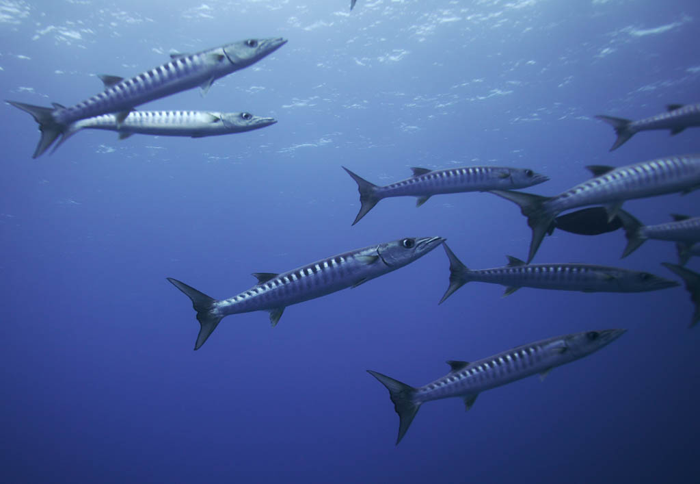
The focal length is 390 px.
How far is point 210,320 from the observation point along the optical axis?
427cm

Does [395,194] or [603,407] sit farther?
[603,407]

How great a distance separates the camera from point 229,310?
4234 mm

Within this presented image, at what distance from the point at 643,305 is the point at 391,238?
4856cm

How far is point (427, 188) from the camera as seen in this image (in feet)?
20.4

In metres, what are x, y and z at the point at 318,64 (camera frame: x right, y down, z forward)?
(-1.56, -8.91, 19.78)

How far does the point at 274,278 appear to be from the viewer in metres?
4.31

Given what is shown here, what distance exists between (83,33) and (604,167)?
20.1 metres

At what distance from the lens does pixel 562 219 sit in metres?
4.90

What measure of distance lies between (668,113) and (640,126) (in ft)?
1.49

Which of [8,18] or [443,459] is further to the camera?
[443,459]

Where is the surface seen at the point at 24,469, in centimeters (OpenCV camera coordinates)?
(-3348, 2345, 4050)

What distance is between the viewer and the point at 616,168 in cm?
469

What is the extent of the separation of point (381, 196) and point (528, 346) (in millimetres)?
2997

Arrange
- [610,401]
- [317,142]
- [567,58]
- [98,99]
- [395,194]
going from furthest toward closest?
[610,401] → [317,142] → [567,58] → [395,194] → [98,99]

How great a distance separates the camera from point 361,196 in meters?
6.34

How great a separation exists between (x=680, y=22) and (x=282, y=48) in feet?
61.4

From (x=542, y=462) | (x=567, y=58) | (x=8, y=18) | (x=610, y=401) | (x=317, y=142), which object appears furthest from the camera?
(x=610, y=401)

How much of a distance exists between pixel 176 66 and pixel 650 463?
38.4 meters

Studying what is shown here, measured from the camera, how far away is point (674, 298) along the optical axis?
58.7 m

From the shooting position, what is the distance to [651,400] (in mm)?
37375

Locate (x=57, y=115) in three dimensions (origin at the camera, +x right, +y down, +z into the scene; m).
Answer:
(-3.12, -1.35, 4.19)

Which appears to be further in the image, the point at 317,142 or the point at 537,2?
the point at 317,142
